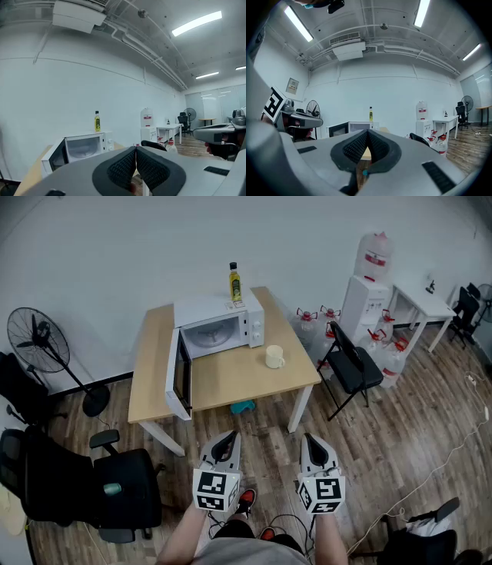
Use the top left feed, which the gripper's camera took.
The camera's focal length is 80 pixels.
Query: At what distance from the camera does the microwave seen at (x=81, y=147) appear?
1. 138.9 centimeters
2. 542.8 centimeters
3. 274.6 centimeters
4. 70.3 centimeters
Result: 4. 70.3 centimeters
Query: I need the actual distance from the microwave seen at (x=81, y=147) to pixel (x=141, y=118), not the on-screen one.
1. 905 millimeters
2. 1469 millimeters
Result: 2. 1469 millimeters
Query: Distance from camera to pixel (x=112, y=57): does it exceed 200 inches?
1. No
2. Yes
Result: 1. No
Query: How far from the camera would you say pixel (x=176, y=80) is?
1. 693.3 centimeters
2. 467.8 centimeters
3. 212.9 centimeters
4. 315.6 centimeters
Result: 4. 315.6 centimeters
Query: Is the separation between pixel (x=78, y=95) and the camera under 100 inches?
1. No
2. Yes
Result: 2. Yes
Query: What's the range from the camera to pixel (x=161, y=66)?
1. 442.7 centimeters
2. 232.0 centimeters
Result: 2. 232.0 centimeters
